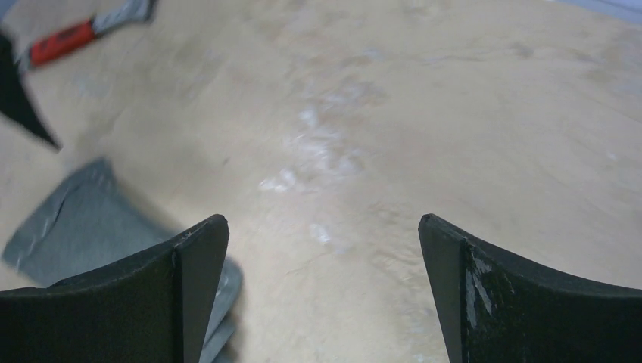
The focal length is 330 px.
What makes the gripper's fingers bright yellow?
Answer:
They aren't yellow; they're black.
Can you tell how far the surface at [45, 270] is from the camera? I need it in centimeters.
Answer:
roughly 35.4 cm
What's the range from the camera to the point located at [106, 230]? I need it in centimeters.
Answer:
roughly 34.7 cm
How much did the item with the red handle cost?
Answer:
The photo doesn't show what it cost, so I can't tell.
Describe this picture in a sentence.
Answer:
Two dark gripper fingers reach over a beige, pale-blotched surface, with a folded-looking grey item at the lower left and a blurry red and dark object at the upper left.
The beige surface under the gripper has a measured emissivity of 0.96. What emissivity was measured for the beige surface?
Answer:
Its measured emissivity is 0.96.
